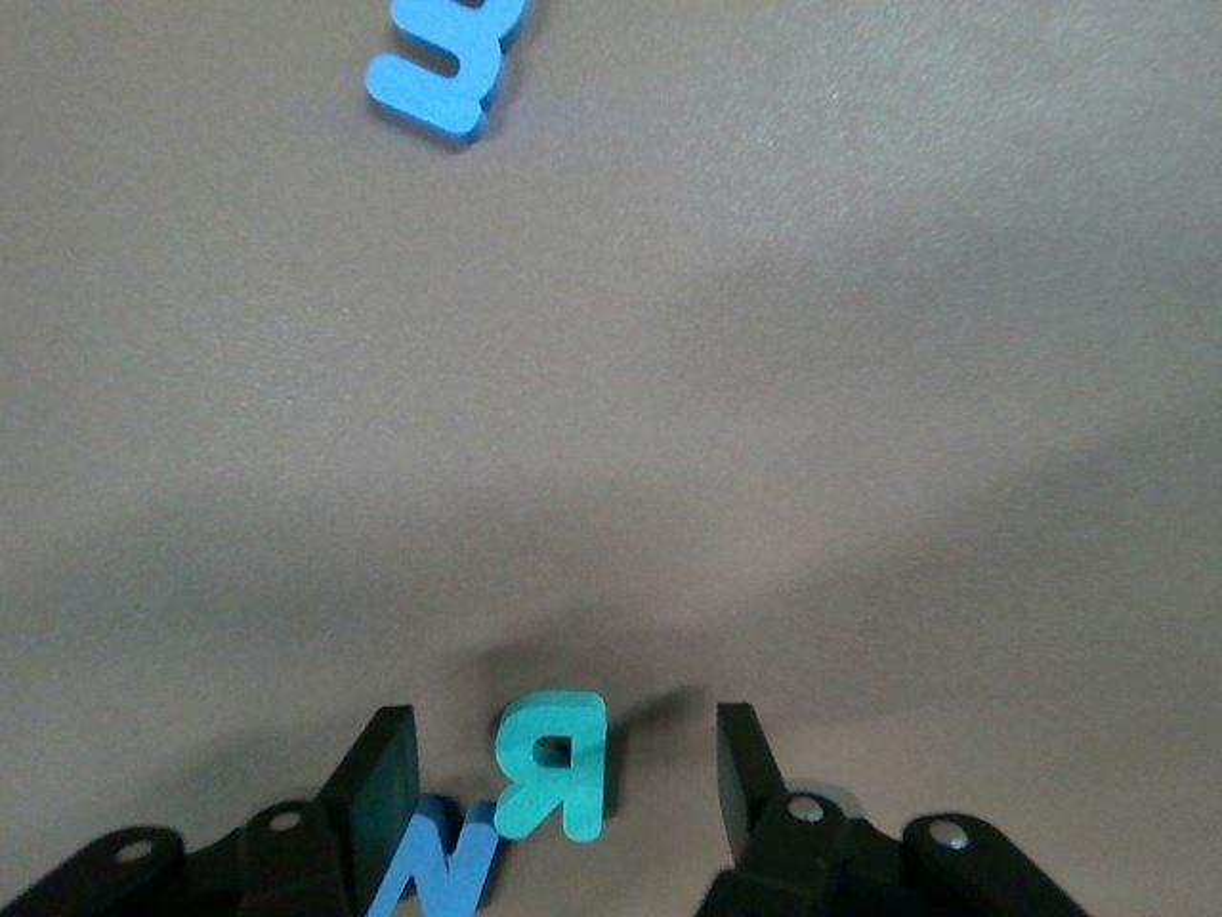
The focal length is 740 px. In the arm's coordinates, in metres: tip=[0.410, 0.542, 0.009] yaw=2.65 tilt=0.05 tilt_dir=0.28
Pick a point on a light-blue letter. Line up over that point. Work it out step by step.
Light-blue letter: pixel (548, 778)
Spot straight below the gripper: (568, 720)
Offset right in the image: about -0.005 m
Offset up in the image: about -0.014 m
Image right, in the arm's axes = (cos(yaw), sin(yaw)) = (cos(2.65), sin(2.65)) = (-0.882, 0.472)
Image up, in the arm's axes = (-sin(yaw), cos(yaw)) = (-0.472, -0.882)
Move = offset right * image right + offset up * image up = -0.005 * (-0.882, 0.472) + (-0.014) * (-0.472, -0.882) = (0.011, 0.010) m
Goal = tip + move = (0.410, 0.542) + (0.011, 0.010) = (0.421, 0.552) m
Length of the move = sqrt(0.011^2 + 0.010^2) = 0.015 m
Lined up before the move (within 0.02 m)? 0.015 < 0.02, so yes
